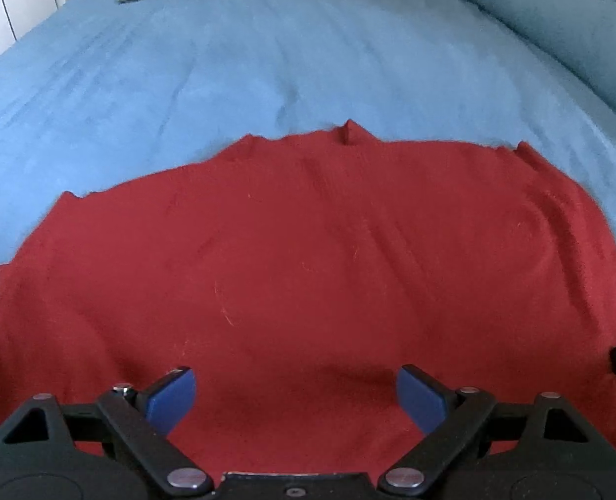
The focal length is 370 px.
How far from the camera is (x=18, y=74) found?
0.45m

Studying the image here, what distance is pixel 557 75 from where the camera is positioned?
42.4 centimetres

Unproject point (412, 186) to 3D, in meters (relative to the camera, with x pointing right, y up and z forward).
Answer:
(0.072, 0.045, 0.248)

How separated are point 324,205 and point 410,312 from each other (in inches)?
3.50

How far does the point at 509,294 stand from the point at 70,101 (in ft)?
1.60

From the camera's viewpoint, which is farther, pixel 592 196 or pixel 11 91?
pixel 11 91

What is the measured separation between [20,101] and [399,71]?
50.9 cm

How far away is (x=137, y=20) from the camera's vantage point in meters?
0.57

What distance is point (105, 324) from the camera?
0.18 m

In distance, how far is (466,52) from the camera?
1.437 ft

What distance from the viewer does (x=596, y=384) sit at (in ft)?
0.50

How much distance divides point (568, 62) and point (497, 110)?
313 millimetres

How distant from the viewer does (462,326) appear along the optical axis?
0.18 meters

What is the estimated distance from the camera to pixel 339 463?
0.461 feet

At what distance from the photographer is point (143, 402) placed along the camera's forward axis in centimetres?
9.9

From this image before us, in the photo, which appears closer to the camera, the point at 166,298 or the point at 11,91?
the point at 166,298

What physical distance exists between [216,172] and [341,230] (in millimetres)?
102

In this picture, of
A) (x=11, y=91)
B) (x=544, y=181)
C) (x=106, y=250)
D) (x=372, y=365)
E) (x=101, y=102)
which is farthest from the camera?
(x=11, y=91)

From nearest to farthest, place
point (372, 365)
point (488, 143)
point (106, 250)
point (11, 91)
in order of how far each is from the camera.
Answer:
point (372, 365) → point (106, 250) → point (488, 143) → point (11, 91)

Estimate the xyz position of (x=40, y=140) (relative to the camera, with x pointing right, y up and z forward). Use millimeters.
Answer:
(-283, 126, 311)

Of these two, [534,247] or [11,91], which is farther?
[11,91]

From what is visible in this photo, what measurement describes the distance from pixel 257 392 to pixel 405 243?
0.12m

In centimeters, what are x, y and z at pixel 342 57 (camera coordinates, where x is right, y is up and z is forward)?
(4.2, 23.2, 40.2)
